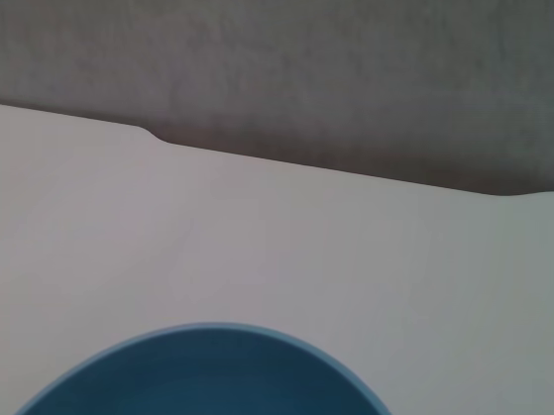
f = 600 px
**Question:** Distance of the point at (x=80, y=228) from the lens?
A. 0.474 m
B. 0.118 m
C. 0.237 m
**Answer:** A

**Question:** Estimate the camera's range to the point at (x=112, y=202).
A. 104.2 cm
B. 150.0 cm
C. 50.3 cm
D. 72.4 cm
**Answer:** C

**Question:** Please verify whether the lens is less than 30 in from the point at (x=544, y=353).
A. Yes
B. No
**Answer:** A

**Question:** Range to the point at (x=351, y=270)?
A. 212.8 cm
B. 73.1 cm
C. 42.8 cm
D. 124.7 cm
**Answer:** C

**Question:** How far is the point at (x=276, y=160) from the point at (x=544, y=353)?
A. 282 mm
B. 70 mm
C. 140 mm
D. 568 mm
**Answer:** A

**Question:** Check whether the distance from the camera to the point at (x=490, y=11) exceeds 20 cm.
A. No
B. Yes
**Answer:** B

